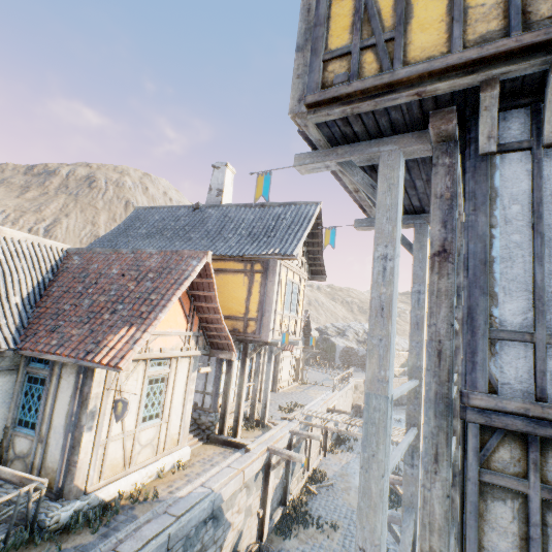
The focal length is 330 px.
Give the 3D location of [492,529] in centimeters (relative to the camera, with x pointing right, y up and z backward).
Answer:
(180, -211, -267)

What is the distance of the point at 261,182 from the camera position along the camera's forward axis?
5062 millimetres

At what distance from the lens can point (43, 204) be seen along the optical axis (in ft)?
246

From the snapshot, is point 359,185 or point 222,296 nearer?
point 359,185

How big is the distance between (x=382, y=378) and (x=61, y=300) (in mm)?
8969

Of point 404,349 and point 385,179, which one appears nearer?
point 385,179

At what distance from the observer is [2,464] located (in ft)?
25.9

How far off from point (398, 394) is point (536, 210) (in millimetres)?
2626

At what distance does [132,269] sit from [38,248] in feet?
11.4

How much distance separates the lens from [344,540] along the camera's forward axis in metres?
12.6

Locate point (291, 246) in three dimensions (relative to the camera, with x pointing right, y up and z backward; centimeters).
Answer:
(59, 110, -1219)

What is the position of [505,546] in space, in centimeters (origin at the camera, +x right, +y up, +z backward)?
(186, -220, -261)

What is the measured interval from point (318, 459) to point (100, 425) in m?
15.4

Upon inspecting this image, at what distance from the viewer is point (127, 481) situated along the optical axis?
8413 millimetres

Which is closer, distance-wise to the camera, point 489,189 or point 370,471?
point 489,189

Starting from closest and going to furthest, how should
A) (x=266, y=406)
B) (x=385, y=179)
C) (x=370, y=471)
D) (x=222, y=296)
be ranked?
(x=370, y=471), (x=385, y=179), (x=222, y=296), (x=266, y=406)

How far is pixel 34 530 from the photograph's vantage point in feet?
21.5

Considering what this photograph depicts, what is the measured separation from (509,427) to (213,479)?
872 centimetres

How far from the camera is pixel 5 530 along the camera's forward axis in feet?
21.4

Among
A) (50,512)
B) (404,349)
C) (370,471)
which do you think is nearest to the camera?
(370,471)

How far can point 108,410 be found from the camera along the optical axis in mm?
7987

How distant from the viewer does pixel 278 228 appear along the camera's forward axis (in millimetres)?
13622

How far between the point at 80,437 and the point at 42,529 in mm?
1611
